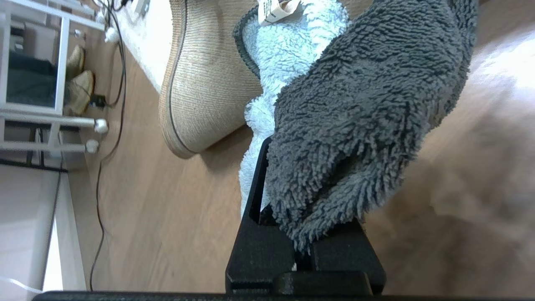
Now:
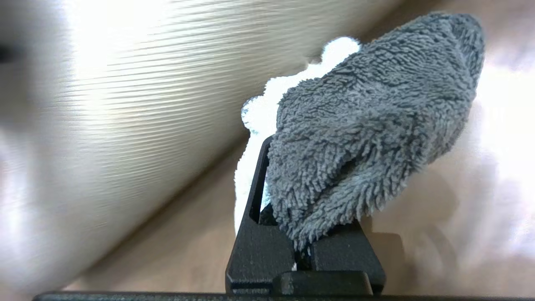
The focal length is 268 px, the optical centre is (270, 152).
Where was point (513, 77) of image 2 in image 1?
out of view
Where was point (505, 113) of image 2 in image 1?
out of view
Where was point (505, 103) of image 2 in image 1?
out of view
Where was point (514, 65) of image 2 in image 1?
out of view
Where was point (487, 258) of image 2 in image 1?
out of view
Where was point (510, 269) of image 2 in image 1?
out of view
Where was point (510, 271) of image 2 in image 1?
out of view
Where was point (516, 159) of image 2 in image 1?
out of view
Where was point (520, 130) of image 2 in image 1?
out of view
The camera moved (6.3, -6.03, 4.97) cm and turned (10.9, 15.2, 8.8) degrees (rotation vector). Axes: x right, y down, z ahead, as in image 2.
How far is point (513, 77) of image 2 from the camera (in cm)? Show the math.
In image 1: out of view, so can't triangulate
Estimated depth ≈ 14.7 cm
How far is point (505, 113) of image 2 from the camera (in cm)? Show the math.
In image 1: out of view, so can't triangulate
Estimated depth ≈ 14.8 cm
